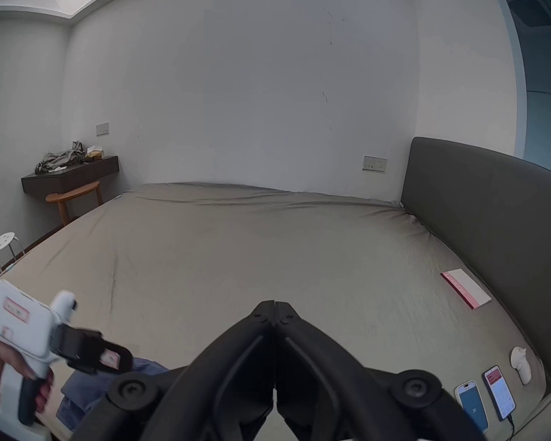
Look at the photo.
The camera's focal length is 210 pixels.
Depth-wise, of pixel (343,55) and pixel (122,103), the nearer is pixel (343,55).
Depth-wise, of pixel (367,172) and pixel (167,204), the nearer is pixel (167,204).
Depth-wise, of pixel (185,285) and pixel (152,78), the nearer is pixel (185,285).
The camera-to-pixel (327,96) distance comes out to 113.0 cm.
